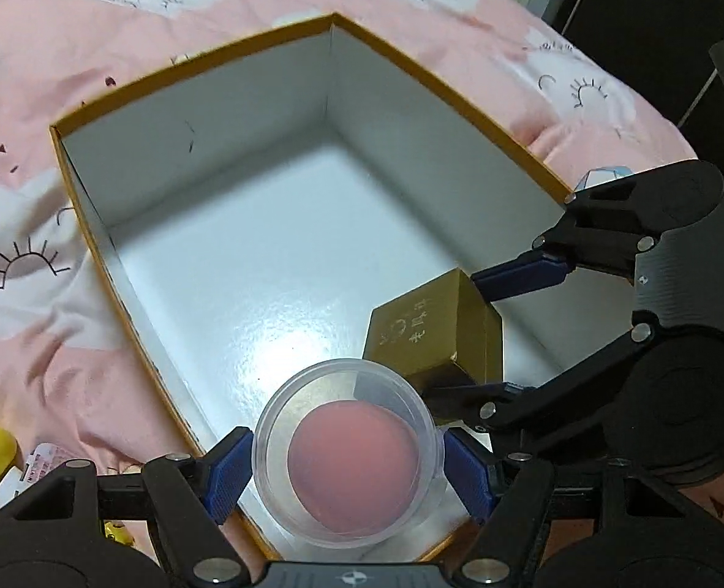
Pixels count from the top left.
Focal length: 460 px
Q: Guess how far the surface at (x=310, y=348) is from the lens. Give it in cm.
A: 28.1 centimeters.
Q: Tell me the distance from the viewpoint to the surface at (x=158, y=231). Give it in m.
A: 0.308 meters.
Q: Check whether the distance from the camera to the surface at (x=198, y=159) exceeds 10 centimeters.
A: Yes.
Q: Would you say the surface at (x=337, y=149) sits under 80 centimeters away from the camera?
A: Yes.
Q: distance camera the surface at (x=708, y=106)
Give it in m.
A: 1.329 meters.
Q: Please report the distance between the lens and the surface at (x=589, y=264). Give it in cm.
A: 17.4 centimeters.
